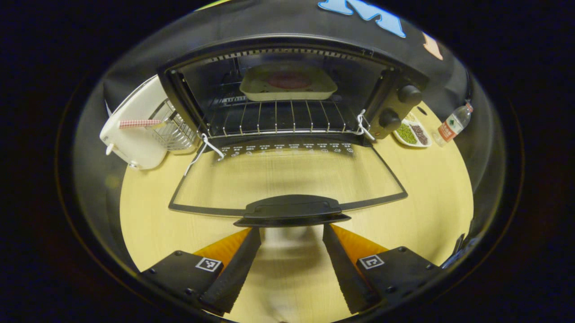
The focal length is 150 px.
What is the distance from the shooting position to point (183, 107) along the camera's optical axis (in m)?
0.14

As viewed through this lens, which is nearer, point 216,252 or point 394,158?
point 216,252

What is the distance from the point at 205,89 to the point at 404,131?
1.387 feet

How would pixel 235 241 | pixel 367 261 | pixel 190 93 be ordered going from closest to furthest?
pixel 367 261
pixel 235 241
pixel 190 93

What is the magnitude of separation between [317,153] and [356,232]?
0.514 feet

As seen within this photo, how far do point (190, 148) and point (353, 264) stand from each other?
0.31 m

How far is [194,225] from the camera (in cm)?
17.1

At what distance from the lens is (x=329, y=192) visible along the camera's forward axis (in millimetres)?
201

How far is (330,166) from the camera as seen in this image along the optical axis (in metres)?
0.22

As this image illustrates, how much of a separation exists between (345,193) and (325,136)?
11.2 centimetres

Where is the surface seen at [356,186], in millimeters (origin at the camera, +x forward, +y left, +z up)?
(205, -108, -40)

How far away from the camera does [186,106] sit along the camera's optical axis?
147 millimetres

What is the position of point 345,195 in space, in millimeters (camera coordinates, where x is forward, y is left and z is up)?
(198, -85, -53)

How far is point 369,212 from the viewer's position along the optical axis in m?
0.18

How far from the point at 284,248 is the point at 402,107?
283 millimetres

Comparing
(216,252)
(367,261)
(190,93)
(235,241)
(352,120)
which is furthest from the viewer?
(352,120)

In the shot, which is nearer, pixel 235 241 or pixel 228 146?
pixel 235 241

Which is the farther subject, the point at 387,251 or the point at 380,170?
the point at 380,170

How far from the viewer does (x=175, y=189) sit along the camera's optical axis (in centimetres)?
20.1

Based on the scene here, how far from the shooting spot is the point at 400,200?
0.19 meters

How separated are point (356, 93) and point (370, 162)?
0.452 ft

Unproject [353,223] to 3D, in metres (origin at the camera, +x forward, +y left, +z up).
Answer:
(0.176, -0.094, -0.098)

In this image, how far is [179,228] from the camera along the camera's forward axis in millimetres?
165
